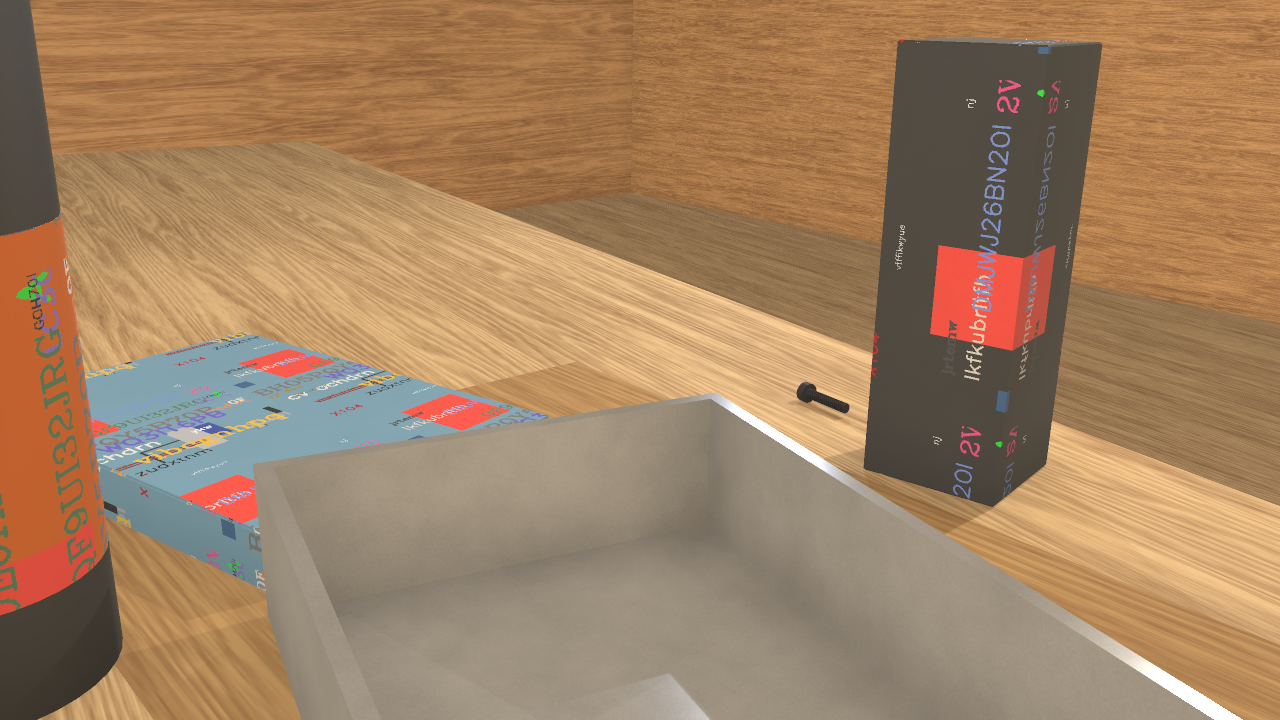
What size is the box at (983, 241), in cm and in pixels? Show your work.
Physical size ≈ 20.7 cm
Endpoints: (963, 497), (1000, 39)
Size in the image = √((1000 - 963)² + (497 - 39)²) = 459 px
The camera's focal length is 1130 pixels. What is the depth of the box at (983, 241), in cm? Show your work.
Depth = focal length × physical size / size in the image = 1130 × 20.7 / 459 = 51.0 cm
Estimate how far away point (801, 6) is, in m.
4.08
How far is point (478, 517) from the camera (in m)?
0.44
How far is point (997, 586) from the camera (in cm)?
32.9
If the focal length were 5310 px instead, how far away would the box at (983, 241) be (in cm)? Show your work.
Depth = focal length × physical size / size in the image = 5310 × 20.7 / 459 = 239.5 cm
